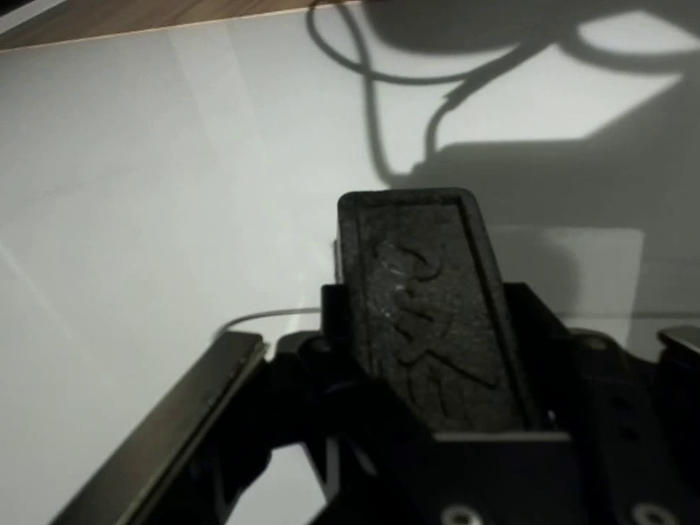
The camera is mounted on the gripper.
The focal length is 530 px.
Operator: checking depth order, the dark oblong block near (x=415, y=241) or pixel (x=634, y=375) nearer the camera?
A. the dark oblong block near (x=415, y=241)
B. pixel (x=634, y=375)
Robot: B.
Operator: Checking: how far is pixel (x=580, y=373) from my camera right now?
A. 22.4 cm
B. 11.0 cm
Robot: B.
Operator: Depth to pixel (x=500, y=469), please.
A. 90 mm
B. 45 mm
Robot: A.
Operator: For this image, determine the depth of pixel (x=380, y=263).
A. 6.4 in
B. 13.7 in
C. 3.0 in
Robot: A.
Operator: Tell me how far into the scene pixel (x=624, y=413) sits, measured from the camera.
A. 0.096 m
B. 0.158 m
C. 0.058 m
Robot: A.
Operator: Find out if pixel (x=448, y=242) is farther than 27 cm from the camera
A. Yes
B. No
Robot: B.
